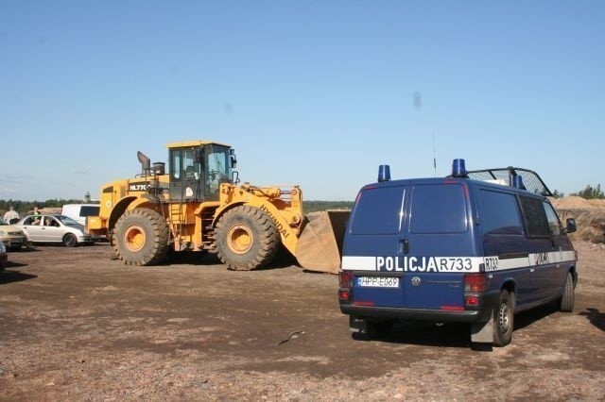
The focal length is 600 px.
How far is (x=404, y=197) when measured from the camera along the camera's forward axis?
7.29 m

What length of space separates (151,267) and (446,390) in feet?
42.6

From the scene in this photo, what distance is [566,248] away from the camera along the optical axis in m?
9.87

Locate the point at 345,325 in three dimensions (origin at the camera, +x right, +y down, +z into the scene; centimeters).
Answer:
(63, 182, 880)

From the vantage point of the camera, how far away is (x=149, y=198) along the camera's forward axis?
17.8 metres

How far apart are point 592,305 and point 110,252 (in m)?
17.4

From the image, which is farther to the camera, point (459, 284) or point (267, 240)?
point (267, 240)

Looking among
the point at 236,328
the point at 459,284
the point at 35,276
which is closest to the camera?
the point at 459,284

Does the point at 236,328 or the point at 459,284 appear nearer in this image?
the point at 459,284

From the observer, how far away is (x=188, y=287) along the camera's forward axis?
13.0 m

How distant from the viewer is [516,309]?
765cm

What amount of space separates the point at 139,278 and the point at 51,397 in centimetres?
915

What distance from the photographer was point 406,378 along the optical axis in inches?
235

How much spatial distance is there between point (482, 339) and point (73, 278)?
10514 millimetres

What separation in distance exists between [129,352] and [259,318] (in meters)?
2.68

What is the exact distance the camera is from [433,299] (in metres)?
6.83

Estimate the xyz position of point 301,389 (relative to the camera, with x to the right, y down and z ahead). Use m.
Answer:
(-0.01, 1.78, 5.65)

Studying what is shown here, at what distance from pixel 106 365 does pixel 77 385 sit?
0.72m

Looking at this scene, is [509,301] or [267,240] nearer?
[509,301]

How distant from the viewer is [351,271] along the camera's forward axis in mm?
7441

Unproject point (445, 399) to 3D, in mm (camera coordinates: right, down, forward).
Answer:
(1264, 1756, 5297)

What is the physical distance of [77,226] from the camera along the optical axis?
26.4 meters

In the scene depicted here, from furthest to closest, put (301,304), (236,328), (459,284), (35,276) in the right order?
1. (35,276)
2. (301,304)
3. (236,328)
4. (459,284)
